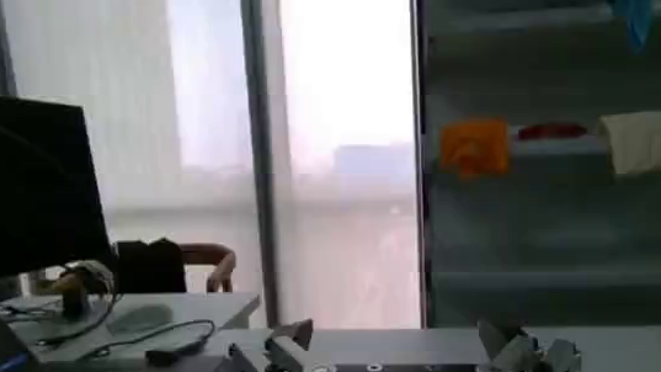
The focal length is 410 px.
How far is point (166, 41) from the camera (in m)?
1.792
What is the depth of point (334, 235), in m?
1.797
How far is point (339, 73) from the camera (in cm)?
169.4
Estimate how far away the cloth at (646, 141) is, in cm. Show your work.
Actual size ≈ 15.6 cm
Edges: (643, 112), (649, 170)
Apparent size = √((649 − 643)² + (170 − 112)²) = 58 px
Depth = focal length × actual size ÷ apparent size = 410 × 15.6 ÷ 58 = 110.3 cm
